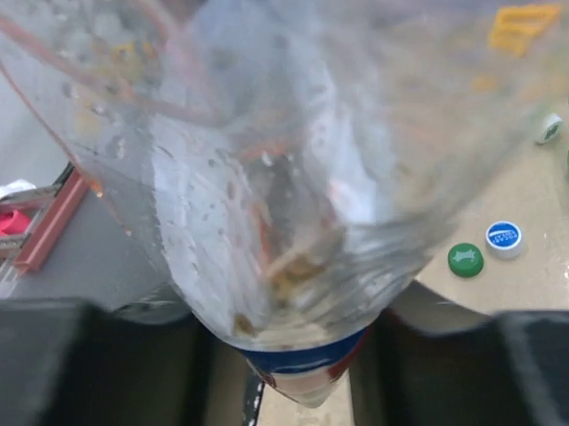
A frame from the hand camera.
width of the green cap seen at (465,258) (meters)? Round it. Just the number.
0.03

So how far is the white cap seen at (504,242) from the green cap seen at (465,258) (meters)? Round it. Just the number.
0.04

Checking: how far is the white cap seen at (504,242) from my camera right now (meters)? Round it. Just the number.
0.35

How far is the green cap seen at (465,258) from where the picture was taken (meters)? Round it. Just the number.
0.36

